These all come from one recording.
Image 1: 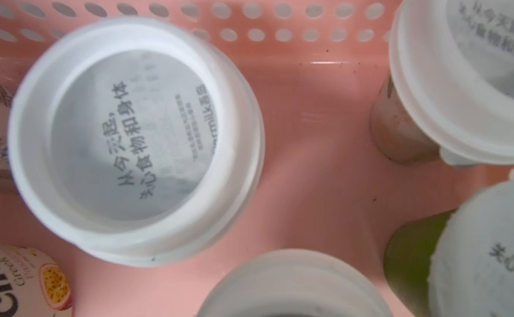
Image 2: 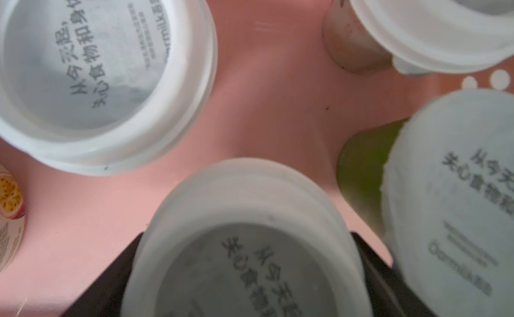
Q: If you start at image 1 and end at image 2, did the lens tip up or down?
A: down
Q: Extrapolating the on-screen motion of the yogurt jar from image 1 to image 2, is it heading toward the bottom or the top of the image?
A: the top
